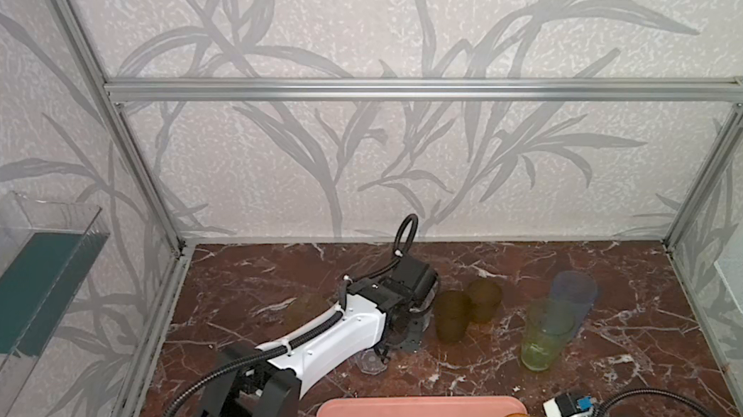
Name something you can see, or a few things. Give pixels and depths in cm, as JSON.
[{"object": "tall green glass", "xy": [546, 327], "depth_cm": 94.0}, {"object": "blue frosted plastic cup", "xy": [573, 295], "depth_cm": 100.7}]
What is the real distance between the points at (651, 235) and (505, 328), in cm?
48.9
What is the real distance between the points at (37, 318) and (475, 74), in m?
0.80
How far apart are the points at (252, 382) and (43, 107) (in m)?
0.63
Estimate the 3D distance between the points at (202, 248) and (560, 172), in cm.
84.0
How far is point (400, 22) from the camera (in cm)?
89.8
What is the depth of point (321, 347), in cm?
58.4
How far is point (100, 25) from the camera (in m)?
0.89
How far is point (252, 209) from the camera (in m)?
1.22
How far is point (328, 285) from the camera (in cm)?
116.8
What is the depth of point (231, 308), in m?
1.13
